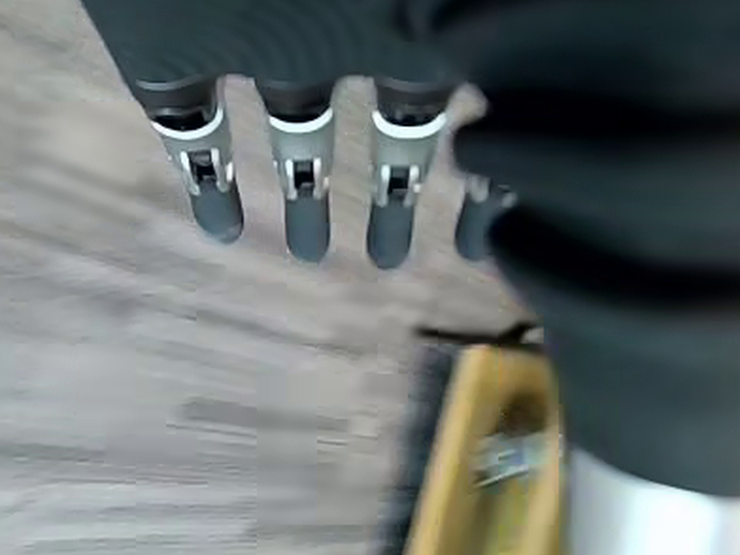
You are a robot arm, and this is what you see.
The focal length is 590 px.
<question>Is it the point at 216,87 or the point at 223,425 that's farther from the camera?</question>
<answer>The point at 223,425.</answer>
<question>So how far away from us is the point at 8,240 in this picture (mm)? Write numbers in words.</question>
<answer>Five hundred sixty-nine millimetres.</answer>
<question>depth of the point at 318,331
I need it in mm. Write numbers in words.</question>
<answer>Eight hundred eighteen millimetres.</answer>
<question>How far from the point at 493,72 is the point at 231,272 (mm)? Write numbers in words.</question>
<answer>Six hundred eighty-two millimetres.</answer>
<question>Need depth of the point at 329,478 from the camera. I need it in mm. Write numbers in words.</question>
<answer>Eight hundred fifty-two millimetres.</answer>
